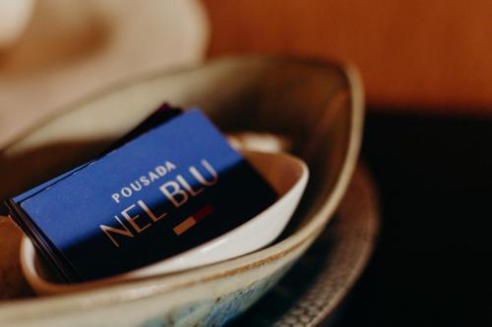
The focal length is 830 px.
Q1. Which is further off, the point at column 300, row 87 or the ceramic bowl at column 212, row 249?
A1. The point at column 300, row 87

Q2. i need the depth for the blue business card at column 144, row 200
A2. 33.0 cm

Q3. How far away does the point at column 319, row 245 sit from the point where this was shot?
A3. 40.8 cm

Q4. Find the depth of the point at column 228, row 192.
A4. 34.9 cm

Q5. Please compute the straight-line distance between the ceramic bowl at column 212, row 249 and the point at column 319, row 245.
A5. 12.2 cm

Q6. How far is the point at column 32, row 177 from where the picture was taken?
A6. 37.3 cm

